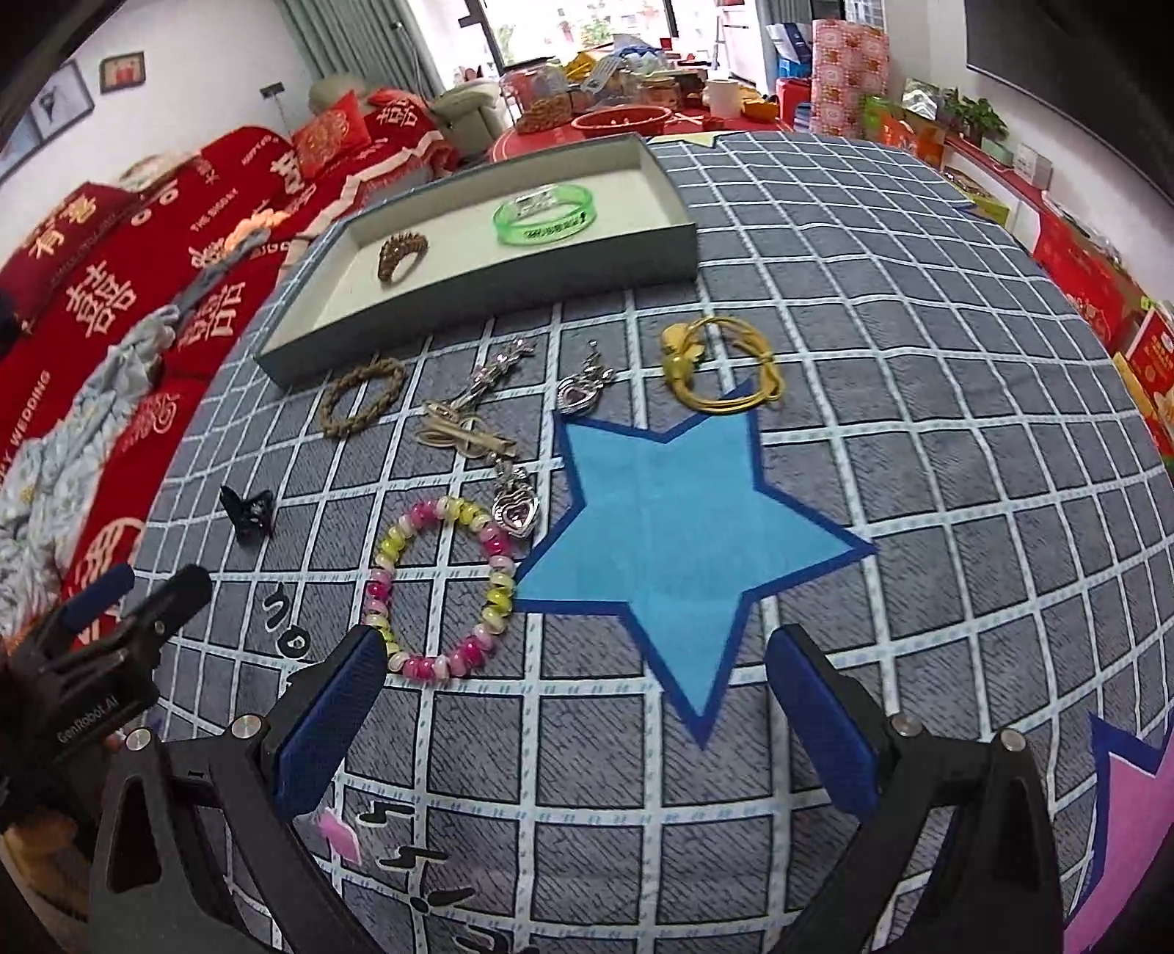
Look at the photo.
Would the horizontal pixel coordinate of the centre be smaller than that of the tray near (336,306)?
no

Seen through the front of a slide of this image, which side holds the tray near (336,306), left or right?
left

